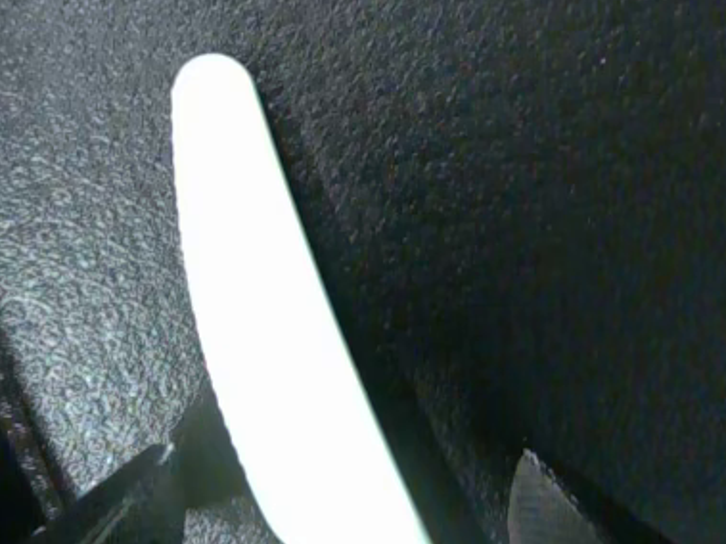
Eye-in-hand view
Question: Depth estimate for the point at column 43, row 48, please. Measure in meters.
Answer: About 0.082 meters

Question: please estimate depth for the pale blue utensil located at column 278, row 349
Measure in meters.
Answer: About 0.092 meters

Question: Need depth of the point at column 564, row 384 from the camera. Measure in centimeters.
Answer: About 9.8 centimeters

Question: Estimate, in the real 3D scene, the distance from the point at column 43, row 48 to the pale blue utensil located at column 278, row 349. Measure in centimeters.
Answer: About 5.3 centimeters

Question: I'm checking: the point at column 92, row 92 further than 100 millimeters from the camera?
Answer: No

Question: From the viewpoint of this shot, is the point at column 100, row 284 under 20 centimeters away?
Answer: Yes

